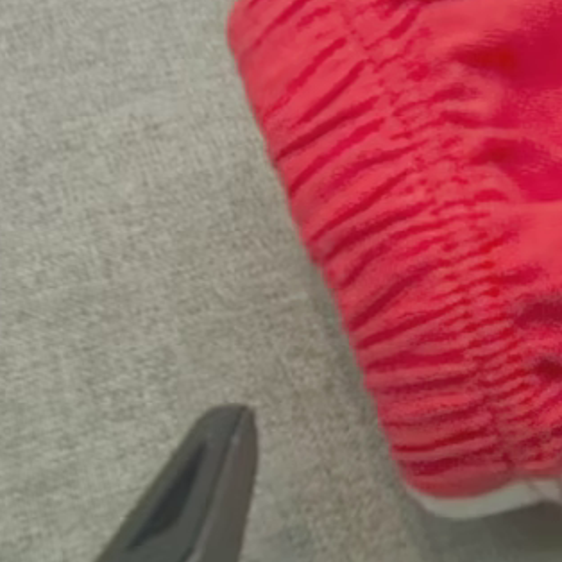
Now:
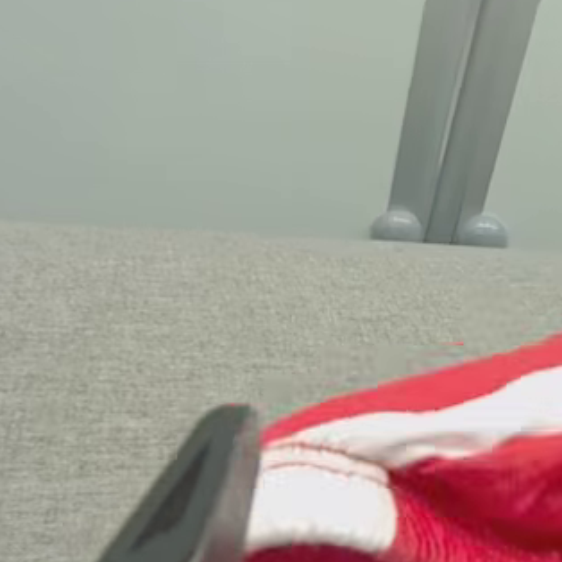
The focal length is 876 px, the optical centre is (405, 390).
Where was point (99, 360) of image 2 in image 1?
out of view
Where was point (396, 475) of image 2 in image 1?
moved
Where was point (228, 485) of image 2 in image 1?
on the gripper
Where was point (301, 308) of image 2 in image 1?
out of view
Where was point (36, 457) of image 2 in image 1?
out of view
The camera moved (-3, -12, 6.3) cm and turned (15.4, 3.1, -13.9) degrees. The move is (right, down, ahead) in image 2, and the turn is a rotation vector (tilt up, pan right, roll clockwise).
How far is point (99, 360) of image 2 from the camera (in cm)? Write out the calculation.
Same point in image 1: out of view, so can't triangulate
Depth ~ 23.6 cm
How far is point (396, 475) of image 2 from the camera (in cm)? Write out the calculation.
Same point in image 1: it moved, so can't triangulate
Depth ~ 14.7 cm
